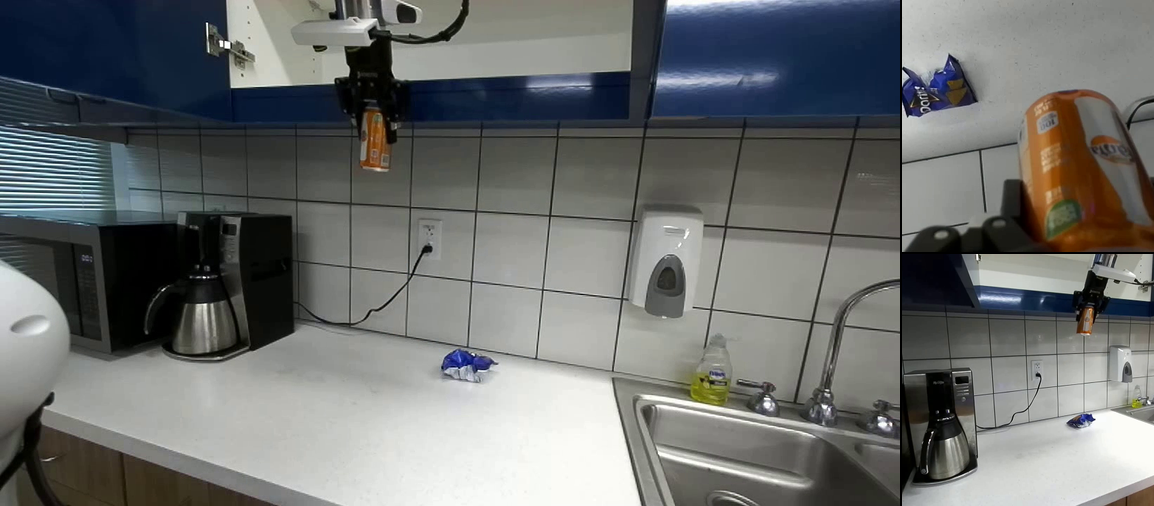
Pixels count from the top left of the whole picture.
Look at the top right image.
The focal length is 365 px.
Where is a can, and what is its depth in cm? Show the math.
Location: (1089, 173)
Edge pixels: (1024, 188), (1144, 168)
Size in pixels = √((1144 − 1024)² + (188 − 168)²) = 122 px
Physical size ≈ 4.9 cm
Depth = focal length × physical size ÷ size in pixels = 365 × 4.9 ÷ 122 = 14.7 cm
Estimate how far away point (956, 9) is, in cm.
61.6
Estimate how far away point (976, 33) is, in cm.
64.8
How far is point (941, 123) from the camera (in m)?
0.763
